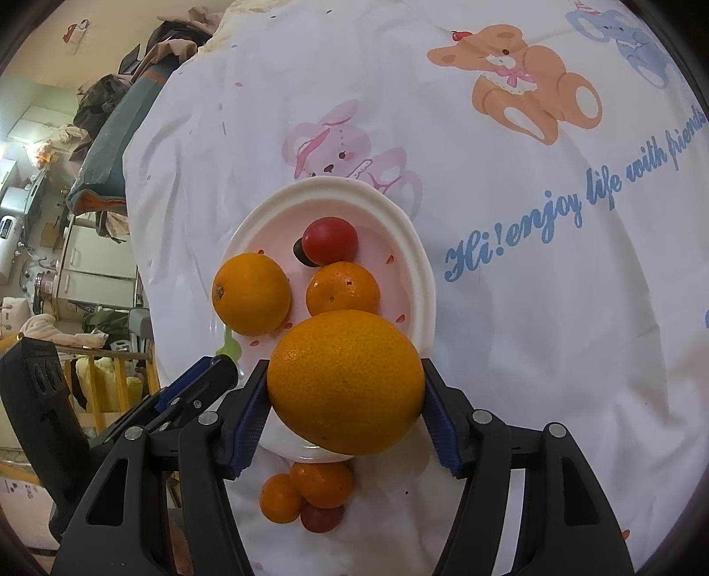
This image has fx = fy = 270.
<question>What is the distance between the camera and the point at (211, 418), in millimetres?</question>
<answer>73</answer>
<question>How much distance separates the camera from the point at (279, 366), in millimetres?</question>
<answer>95</answer>
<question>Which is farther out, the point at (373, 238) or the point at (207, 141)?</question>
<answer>point at (207, 141)</answer>
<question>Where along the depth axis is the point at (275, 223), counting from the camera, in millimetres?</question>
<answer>211</answer>
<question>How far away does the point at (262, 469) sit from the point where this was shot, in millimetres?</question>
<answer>196</answer>
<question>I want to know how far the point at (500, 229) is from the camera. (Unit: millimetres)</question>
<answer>124</answer>
